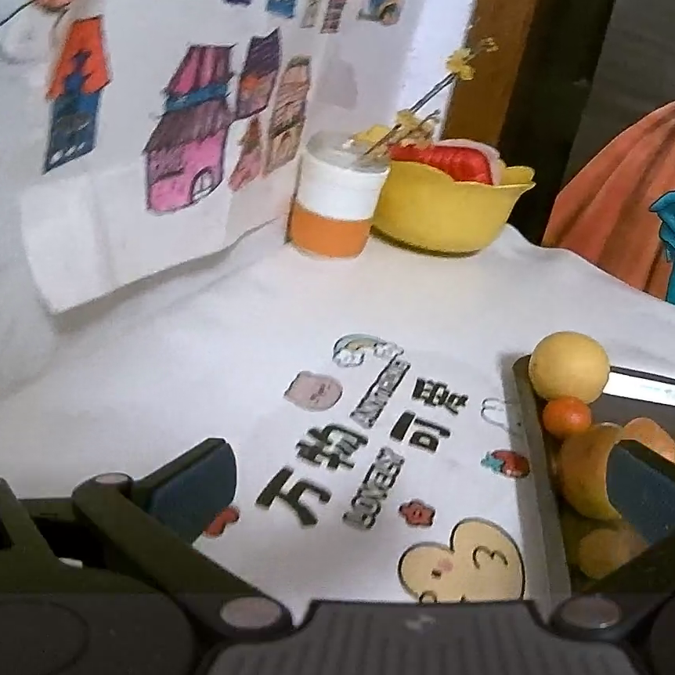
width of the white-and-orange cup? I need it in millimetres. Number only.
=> 78
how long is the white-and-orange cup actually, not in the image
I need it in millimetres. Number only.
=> 117
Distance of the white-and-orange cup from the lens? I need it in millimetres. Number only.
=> 525
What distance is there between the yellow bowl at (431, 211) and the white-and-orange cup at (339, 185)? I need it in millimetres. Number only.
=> 112
